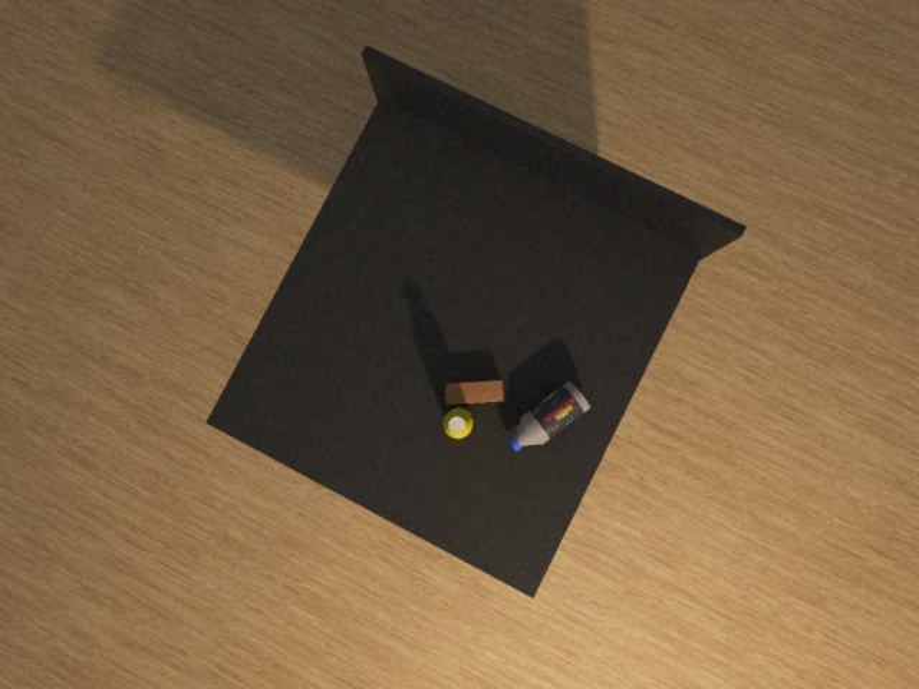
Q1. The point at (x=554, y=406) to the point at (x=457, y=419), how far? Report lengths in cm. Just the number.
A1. 20.4

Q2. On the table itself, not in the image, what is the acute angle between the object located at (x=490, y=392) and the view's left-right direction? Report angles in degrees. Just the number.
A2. 4

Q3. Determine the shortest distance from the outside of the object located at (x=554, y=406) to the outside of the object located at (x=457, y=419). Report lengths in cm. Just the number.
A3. 7.4

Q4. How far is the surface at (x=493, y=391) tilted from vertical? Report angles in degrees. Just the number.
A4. 90

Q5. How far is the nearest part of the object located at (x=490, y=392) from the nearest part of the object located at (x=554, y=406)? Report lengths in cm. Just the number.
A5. 4.8

